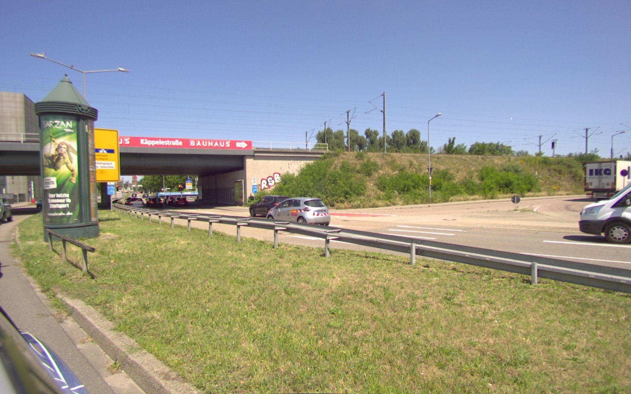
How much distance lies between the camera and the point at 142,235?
11.8 metres

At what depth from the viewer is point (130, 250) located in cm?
893

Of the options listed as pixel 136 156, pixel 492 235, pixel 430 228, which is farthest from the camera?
pixel 136 156

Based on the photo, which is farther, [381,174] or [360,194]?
[381,174]

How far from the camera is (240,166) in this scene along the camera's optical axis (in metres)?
41.2

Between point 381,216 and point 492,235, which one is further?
point 381,216

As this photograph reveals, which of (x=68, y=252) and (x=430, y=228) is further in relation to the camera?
(x=430, y=228)

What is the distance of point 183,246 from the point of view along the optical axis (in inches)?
380

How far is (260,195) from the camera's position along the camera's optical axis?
38.6 m

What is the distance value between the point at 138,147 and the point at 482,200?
3841 centimetres

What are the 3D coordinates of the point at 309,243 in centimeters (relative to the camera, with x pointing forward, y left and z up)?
(1083, 5, -154)

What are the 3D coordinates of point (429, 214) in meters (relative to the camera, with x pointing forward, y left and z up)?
(24.40, -8.87, -1.39)

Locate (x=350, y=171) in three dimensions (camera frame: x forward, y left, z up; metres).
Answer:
(38.56, -4.71, 2.81)

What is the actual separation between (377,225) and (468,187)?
26.7m

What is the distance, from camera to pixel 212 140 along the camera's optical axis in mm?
37652

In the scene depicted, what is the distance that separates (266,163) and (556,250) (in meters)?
34.2

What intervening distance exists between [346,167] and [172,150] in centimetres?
1960

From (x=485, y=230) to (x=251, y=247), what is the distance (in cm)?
1082

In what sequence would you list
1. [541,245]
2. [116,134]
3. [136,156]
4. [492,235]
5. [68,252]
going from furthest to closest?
[136,156] > [116,134] > [492,235] > [541,245] > [68,252]

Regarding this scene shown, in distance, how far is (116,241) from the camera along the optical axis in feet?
34.1

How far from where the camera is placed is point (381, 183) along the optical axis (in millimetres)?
36241

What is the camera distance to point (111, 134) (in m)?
19.2

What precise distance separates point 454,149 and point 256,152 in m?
41.1
